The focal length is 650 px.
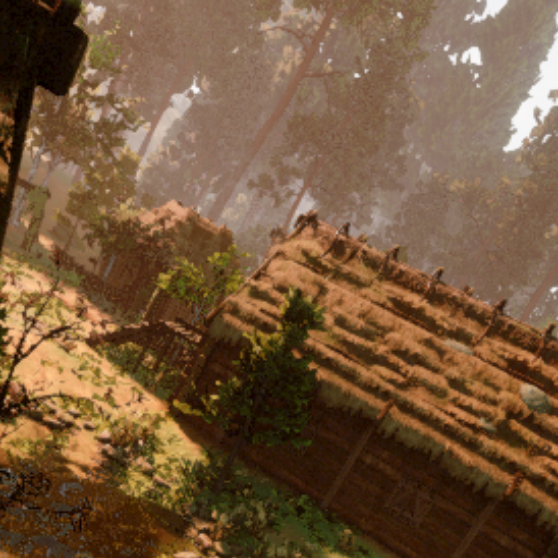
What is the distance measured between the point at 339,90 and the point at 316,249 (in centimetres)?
5651

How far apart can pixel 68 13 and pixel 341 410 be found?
15421mm

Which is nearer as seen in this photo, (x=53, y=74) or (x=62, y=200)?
(x=53, y=74)

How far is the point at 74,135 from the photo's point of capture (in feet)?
150

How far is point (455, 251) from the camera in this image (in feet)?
257

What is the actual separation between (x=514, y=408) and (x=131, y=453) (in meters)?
11.4

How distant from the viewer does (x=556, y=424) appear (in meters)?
19.5

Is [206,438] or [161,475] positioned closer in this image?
[161,475]

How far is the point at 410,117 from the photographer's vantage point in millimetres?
83628

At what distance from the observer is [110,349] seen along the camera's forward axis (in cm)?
2470

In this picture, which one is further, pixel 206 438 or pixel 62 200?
pixel 62 200

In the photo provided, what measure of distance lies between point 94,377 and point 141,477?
4.97m

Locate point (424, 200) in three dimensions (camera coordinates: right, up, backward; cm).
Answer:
(1676, 825, -8317)

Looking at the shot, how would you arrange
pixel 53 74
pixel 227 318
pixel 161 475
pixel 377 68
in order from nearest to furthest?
pixel 53 74
pixel 161 475
pixel 227 318
pixel 377 68

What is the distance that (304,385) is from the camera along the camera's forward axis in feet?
59.3

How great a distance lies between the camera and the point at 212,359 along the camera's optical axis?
2118 centimetres

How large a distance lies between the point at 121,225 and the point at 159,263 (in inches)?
111

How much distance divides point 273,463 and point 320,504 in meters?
1.95

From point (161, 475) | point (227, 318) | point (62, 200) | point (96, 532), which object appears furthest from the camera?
point (62, 200)

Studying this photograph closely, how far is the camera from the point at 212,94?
7993cm

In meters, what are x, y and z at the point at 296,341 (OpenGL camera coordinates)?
(0.41, -1.76, -17.54)

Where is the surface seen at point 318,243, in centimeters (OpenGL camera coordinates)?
(130, 103, -2415)

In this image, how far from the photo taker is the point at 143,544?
1462 cm
